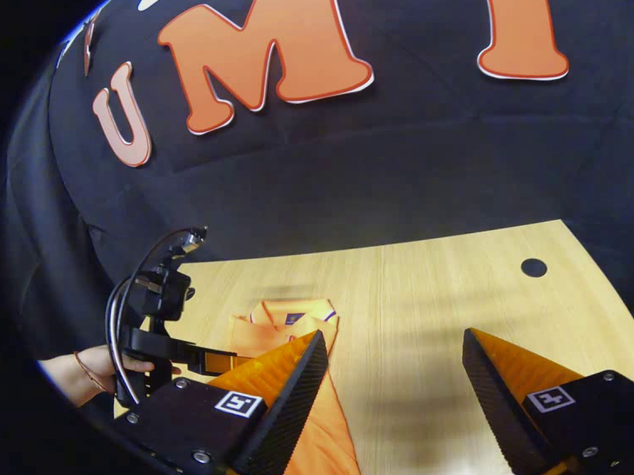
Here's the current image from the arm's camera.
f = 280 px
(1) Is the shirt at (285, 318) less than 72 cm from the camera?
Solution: Yep
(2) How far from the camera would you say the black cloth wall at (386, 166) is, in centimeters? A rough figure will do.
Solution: 44
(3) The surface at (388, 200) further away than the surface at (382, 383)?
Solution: Yep
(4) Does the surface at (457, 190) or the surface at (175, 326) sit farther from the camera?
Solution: surface at (175, 326)
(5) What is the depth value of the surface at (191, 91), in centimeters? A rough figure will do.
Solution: 38
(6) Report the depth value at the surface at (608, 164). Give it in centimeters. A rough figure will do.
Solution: 28
